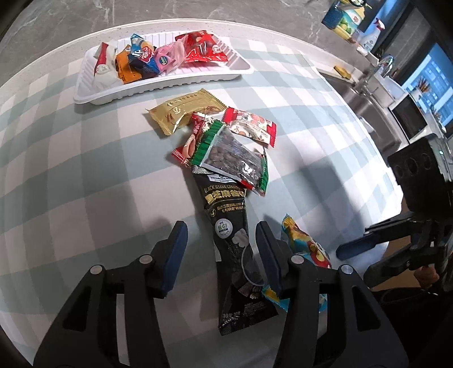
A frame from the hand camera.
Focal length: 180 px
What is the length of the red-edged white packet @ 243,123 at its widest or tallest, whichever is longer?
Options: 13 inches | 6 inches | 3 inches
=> 3 inches
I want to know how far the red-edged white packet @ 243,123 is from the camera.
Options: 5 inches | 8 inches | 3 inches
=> 8 inches
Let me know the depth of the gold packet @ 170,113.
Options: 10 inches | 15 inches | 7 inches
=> 7 inches
